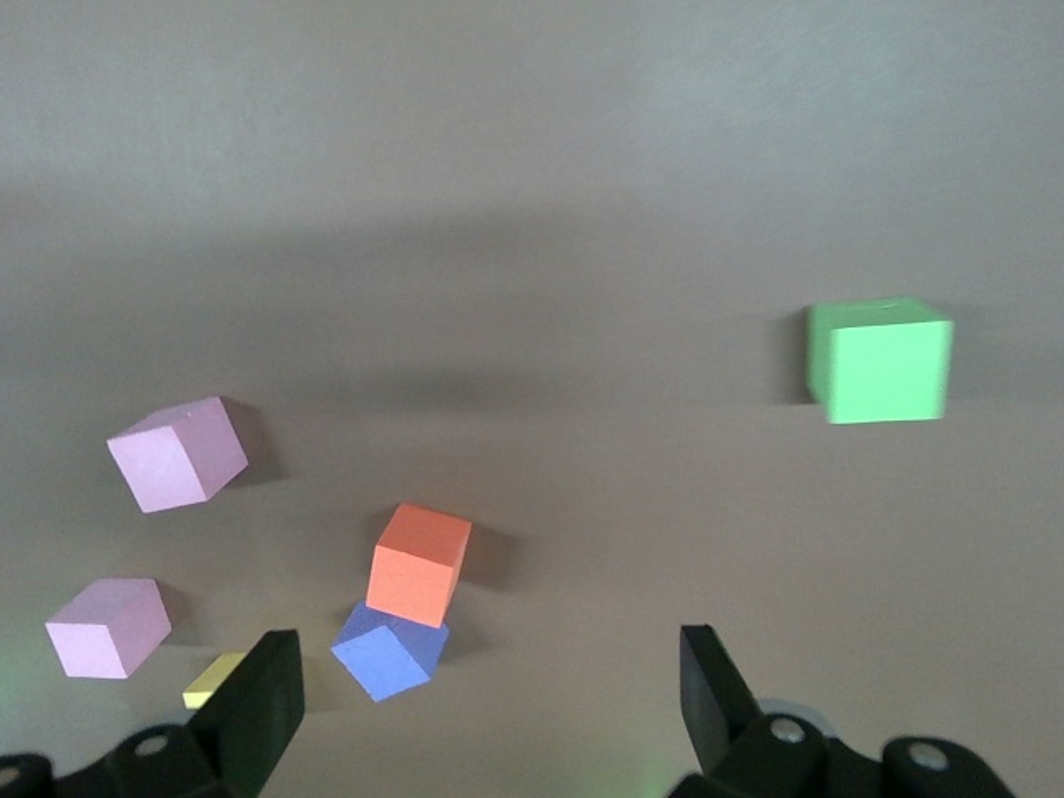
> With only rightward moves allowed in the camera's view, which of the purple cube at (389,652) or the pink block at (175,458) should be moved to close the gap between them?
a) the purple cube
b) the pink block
b)
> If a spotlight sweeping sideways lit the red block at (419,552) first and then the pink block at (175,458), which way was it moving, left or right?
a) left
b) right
a)
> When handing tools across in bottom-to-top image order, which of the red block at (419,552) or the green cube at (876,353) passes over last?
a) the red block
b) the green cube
b)
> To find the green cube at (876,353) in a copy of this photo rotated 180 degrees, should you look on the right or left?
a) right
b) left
b)
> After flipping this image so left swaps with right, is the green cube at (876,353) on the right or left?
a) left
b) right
a)
